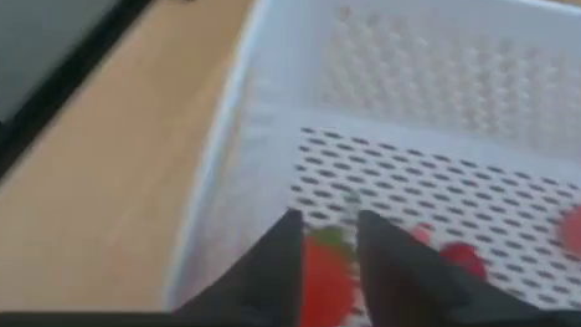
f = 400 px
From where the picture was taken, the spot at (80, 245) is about 17.8cm away.
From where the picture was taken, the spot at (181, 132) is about 20.6cm away.
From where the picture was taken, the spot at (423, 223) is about 19.0cm away.
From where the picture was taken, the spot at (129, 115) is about 20.8cm away.
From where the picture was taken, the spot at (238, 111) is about 12.4cm away.
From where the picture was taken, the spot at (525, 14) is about 15.0cm away.
